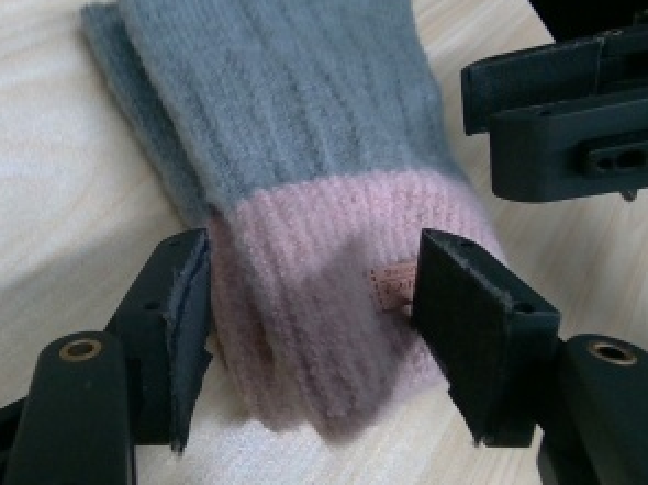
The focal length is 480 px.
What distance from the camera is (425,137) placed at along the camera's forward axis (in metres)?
0.153

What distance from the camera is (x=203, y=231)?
10.5cm

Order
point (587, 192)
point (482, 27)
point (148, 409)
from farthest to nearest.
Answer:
point (482, 27) → point (587, 192) → point (148, 409)

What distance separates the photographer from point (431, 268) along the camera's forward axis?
0.095 m

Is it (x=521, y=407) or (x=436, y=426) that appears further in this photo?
(x=436, y=426)

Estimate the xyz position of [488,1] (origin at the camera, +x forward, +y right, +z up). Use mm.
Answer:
(257, 85, 126)

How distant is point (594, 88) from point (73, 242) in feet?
0.523

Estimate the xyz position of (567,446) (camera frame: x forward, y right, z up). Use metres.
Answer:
(0.069, 0.033, -0.028)

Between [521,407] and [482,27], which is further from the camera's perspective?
[482,27]

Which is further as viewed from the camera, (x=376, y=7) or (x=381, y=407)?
(x=376, y=7)

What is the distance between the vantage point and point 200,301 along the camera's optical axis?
0.289 ft

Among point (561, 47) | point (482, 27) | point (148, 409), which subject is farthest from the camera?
point (482, 27)

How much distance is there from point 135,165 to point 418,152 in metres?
0.082

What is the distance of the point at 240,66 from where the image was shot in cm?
12.2

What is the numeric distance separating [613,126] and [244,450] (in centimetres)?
11.6

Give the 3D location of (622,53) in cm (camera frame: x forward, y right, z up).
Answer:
(15.5, 9.1, 5.8)

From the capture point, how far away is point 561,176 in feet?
0.404

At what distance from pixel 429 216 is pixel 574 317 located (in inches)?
5.01

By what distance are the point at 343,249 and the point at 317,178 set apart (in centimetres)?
1.9

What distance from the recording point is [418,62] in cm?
16.5

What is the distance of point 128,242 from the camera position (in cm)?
11.3

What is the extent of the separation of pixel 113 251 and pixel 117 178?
0.063ft

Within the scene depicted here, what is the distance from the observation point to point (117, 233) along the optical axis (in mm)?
112
